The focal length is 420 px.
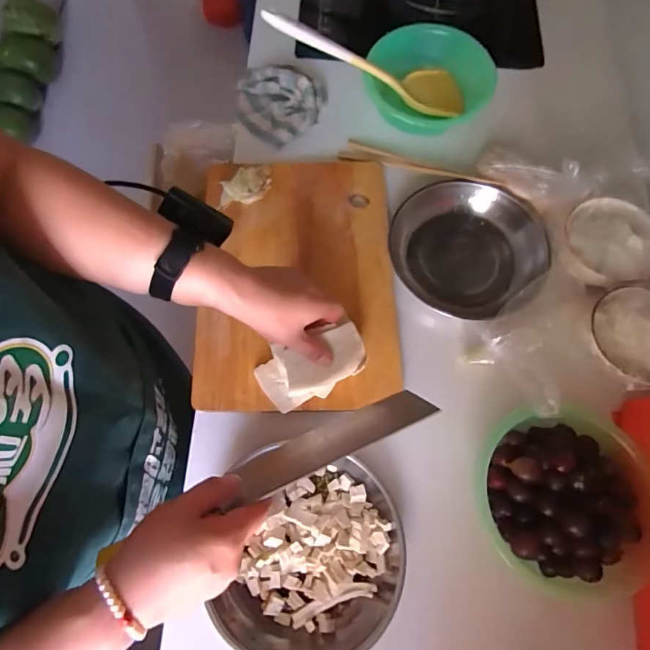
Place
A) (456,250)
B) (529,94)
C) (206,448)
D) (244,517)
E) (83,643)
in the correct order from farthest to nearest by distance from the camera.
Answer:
(529,94) > (456,250) > (206,448) > (244,517) > (83,643)

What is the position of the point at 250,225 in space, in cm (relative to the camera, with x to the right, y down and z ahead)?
(-10.4, -13.8, 56.4)

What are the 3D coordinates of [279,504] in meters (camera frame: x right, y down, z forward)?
(-0.052, 0.198, 0.472)

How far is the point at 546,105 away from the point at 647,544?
63.3 centimetres

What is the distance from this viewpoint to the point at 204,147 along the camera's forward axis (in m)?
0.76

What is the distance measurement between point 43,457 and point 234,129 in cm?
65.7

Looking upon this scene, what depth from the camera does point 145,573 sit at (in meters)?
0.29

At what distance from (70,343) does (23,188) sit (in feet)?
0.40

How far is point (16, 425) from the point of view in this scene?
274 mm

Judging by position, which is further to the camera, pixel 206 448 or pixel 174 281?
pixel 206 448

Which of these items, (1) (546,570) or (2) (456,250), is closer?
(1) (546,570)

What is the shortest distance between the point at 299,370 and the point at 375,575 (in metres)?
0.23

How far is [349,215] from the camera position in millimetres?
575

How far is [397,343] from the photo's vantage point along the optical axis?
527mm

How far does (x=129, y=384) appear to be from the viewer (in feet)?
1.36

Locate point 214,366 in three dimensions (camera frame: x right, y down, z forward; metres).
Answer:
(-0.139, 0.050, 0.515)

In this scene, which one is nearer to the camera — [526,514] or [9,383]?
[9,383]

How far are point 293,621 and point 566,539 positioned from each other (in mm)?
286

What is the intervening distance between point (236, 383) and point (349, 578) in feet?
0.80

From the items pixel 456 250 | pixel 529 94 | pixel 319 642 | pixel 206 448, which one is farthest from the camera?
pixel 529 94

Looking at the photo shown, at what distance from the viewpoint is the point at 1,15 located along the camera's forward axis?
1.64 metres

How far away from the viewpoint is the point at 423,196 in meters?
0.59

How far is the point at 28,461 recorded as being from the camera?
0.960ft
